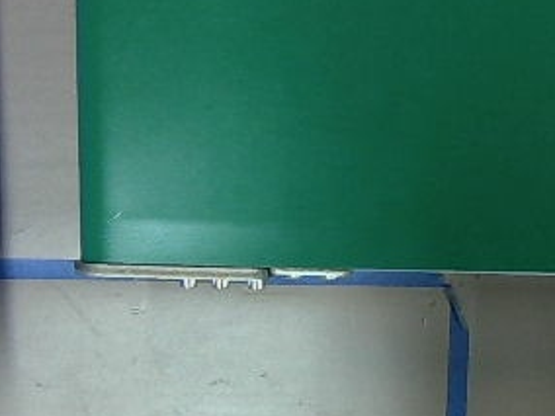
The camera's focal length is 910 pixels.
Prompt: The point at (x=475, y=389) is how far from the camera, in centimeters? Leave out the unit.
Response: 43.6

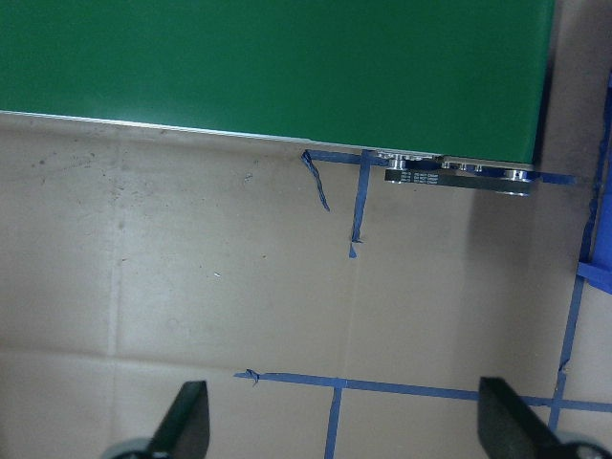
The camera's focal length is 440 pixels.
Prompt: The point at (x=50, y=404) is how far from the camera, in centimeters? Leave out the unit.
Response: 48.6

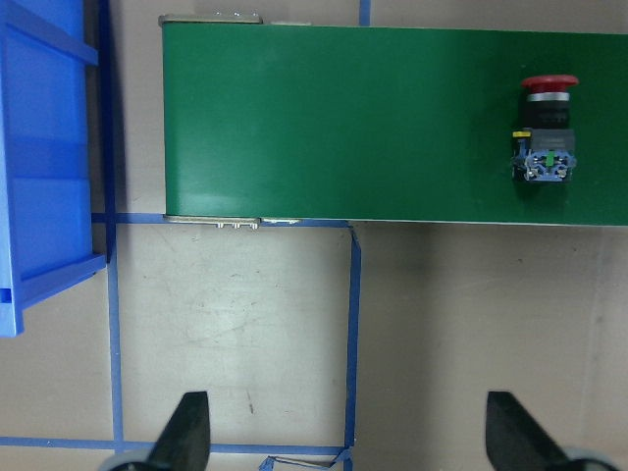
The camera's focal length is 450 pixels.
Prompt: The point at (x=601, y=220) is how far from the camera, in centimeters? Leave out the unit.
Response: 37.1

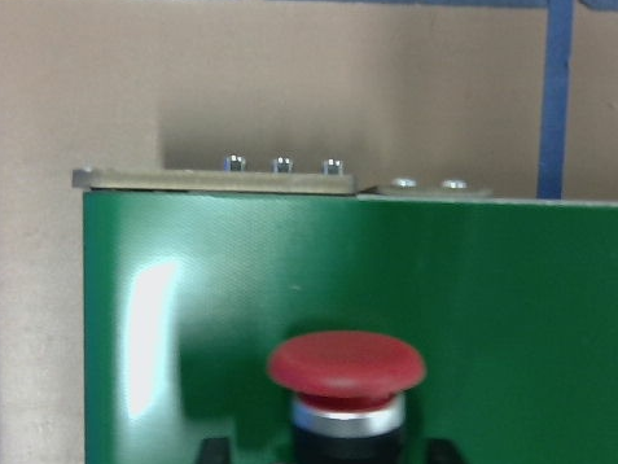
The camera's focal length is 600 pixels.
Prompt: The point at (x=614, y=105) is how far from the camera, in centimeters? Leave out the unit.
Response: 24.6

